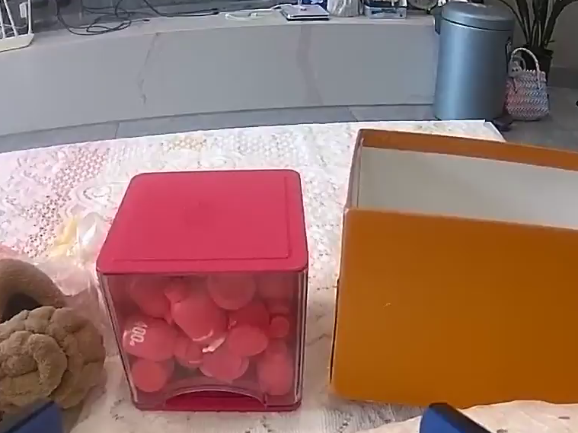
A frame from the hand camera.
Viewed in portrait after a clockwise quarter-turn, does the orange box @ (503, 271) lie toward the top or bottom? Bottom
Which direction, left or right, would you tug the orange box @ (503, 271) to get it nearer the middle of the image? Left
